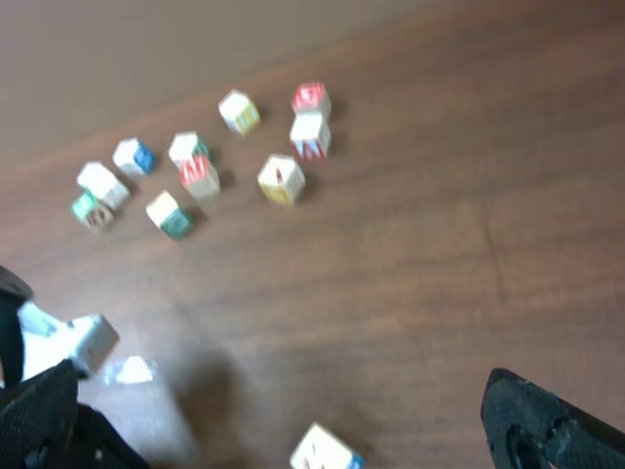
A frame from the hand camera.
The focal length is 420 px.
Question: To bring the green-faced cube near (172,219) horizontally closer to the pale cube near (281,175), is moving it leftward in the image the wrong way?
Answer: yes

Question: Suppose two copies of the green-faced cube near (172,219) slid sideways at the same speed in opposite directions. Which way, left or right, is the one that exits the photo last going?
Answer: right

